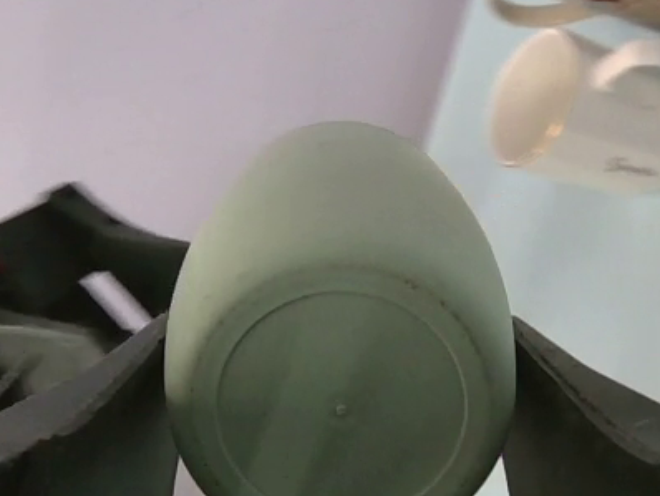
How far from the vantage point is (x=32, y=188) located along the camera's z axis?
73.7cm

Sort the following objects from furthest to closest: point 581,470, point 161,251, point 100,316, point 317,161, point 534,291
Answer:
1. point 534,291
2. point 100,316
3. point 161,251
4. point 317,161
5. point 581,470

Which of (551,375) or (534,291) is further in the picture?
(534,291)

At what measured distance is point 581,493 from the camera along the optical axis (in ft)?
0.279

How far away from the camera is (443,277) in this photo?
3.64 inches

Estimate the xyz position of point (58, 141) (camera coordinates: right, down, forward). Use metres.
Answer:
(-0.303, -0.119, 0.732)

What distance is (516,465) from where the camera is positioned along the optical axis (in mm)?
118

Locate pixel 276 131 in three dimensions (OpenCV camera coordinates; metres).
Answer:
(-0.065, -0.141, 0.794)

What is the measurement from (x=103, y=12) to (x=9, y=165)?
198 millimetres

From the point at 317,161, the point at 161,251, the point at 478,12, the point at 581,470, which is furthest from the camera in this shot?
the point at 478,12

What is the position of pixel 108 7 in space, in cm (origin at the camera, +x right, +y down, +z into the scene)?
(-24.1, -26.2, 71.0)

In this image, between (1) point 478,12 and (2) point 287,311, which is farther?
(1) point 478,12

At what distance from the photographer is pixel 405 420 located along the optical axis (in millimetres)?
97

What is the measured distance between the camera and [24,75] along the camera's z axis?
705 mm

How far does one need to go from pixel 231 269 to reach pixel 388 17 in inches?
29.88

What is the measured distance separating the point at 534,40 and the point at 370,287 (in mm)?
336

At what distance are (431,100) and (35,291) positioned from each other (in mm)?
616

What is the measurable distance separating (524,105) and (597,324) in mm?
157

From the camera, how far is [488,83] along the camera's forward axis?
0.657 metres

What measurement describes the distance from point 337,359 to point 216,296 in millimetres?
20

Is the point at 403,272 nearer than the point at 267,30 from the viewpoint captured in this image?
Yes

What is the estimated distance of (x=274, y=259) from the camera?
9.2 centimetres

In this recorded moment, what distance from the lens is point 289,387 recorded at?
3.78 inches
